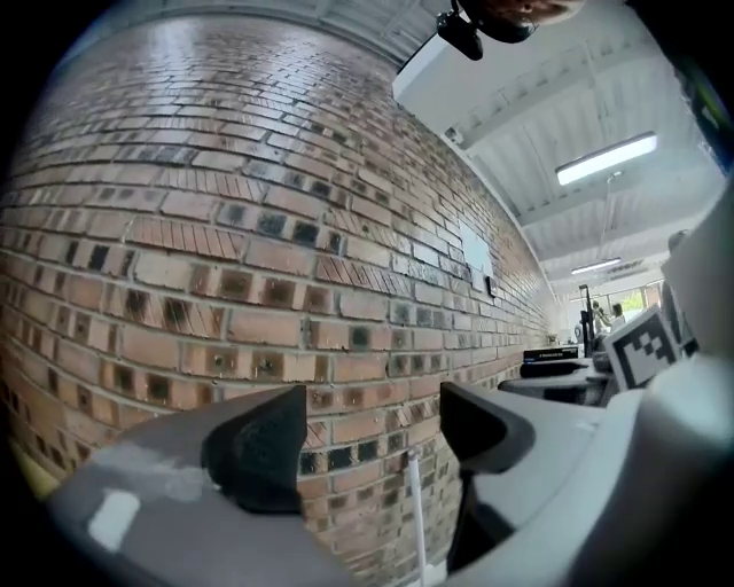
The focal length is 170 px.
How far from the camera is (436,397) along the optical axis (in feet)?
1.34

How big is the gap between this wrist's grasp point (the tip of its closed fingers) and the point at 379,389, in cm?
25.1

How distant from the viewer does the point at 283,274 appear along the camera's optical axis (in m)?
0.27

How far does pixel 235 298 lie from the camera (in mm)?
226

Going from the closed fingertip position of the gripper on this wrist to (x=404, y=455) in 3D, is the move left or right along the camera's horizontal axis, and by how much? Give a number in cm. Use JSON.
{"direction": "right", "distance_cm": 6.9}

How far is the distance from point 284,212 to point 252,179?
0.10 metres

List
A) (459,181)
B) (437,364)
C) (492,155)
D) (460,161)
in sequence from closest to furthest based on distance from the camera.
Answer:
(437,364) → (459,181) → (460,161) → (492,155)

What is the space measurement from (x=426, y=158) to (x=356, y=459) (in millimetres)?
1065

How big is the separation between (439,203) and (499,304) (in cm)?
55.8

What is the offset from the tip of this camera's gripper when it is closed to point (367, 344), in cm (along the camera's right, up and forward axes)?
(-1.6, -3.5, 22.2)

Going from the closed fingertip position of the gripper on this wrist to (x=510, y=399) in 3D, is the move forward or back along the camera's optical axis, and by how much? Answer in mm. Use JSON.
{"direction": "back", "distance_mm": 58}

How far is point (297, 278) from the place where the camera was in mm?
284

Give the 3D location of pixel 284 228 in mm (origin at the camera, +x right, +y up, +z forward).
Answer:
(-157, 129, 284)

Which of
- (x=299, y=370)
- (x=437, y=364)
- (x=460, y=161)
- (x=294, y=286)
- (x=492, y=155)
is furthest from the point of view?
(x=492, y=155)

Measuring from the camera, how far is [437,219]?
1.843 ft

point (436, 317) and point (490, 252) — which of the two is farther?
point (490, 252)

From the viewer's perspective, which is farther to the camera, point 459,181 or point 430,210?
point 459,181

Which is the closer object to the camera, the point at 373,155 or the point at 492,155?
the point at 373,155

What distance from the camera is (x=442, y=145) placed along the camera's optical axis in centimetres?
83.6

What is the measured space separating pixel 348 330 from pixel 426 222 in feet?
1.40

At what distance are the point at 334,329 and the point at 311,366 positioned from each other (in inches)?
2.92

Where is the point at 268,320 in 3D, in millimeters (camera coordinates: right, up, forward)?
(-161, -33, 248)

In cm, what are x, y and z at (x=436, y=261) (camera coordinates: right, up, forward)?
(19.7, 11.4, 50.4)

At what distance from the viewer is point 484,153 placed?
1.20m

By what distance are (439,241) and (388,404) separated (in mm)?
500

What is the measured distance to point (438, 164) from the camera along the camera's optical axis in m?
0.71

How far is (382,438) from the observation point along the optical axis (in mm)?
306
